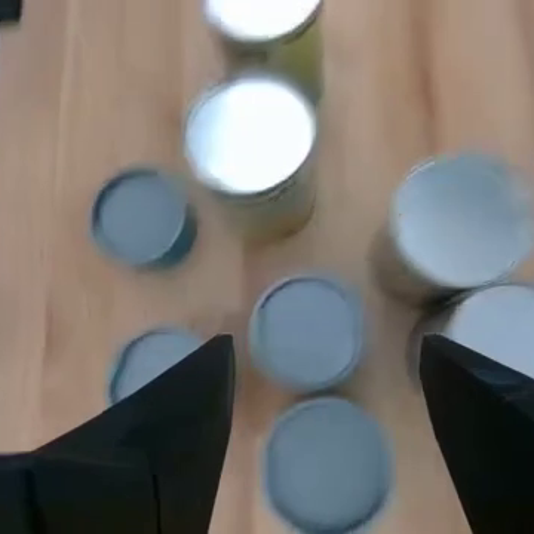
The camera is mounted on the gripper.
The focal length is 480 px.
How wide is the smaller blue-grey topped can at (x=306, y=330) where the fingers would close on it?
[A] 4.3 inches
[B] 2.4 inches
B
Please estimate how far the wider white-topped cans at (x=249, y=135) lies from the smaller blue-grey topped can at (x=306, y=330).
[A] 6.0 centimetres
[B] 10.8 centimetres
B
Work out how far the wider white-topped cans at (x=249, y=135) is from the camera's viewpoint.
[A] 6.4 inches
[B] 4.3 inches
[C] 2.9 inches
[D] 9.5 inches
D
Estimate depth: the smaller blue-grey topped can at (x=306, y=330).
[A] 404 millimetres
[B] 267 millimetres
B
